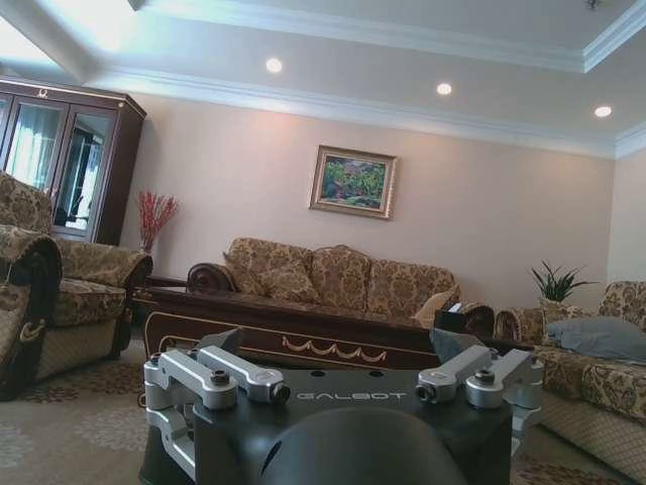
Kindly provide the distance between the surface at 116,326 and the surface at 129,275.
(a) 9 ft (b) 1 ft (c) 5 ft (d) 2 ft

b

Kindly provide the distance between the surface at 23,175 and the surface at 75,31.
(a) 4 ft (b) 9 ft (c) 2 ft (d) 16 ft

a

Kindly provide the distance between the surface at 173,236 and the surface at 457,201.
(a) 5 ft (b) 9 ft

b

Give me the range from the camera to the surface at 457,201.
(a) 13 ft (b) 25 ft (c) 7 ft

a

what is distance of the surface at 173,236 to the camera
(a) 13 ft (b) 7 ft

a

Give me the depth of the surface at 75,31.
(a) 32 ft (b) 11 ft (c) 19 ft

b

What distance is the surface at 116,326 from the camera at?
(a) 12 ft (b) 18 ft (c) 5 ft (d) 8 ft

d

